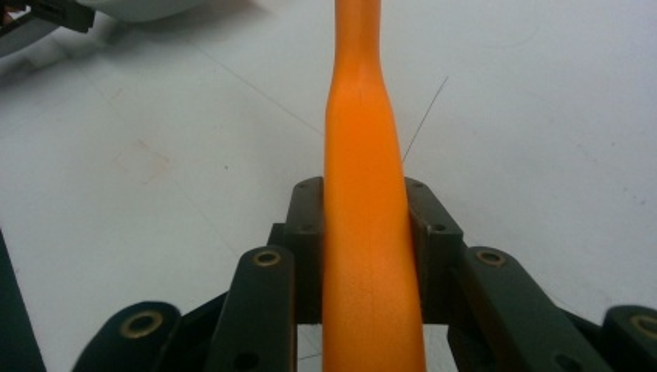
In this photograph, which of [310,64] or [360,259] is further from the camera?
[310,64]

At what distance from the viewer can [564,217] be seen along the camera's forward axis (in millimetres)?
170

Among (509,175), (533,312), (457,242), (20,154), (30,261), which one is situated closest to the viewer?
(533,312)

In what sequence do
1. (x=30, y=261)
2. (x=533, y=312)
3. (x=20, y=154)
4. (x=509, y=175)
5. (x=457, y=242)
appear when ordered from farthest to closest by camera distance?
(x=20, y=154) > (x=30, y=261) > (x=509, y=175) > (x=457, y=242) > (x=533, y=312)

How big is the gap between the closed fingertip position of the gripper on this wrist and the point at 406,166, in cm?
10.0

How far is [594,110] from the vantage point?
0.201 metres

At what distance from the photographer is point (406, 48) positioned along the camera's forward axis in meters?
0.260

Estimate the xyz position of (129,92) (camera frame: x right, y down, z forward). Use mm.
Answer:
(-173, -82, 292)

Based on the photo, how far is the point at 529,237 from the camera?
16.8cm

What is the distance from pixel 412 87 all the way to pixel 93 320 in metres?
0.243

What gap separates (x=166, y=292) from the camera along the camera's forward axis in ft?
0.610

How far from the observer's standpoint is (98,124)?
0.903 feet

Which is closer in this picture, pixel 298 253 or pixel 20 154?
pixel 298 253

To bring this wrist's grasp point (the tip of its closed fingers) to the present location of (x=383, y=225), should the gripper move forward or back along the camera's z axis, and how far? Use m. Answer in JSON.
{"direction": "back", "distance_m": 0.027}

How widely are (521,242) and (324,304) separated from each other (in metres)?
0.132

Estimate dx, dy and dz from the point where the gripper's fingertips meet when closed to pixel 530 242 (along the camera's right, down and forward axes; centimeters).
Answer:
(9.2, 2.2, 5.4)

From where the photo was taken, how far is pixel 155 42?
329 millimetres

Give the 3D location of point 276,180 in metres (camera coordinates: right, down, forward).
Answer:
(-0.033, -0.003, 0.214)

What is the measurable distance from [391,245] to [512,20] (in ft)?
0.846

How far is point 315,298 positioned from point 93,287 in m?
0.180

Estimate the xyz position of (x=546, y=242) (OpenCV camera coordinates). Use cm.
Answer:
(10.8, 2.8, 16.5)

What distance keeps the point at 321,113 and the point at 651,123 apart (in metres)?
0.195

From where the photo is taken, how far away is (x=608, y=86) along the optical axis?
209 mm

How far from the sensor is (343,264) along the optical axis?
0.080 m

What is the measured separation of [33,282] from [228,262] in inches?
4.95

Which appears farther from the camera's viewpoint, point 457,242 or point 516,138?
point 516,138

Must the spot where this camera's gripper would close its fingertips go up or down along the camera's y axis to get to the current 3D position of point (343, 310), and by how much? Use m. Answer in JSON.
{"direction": "down", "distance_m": 0.021}
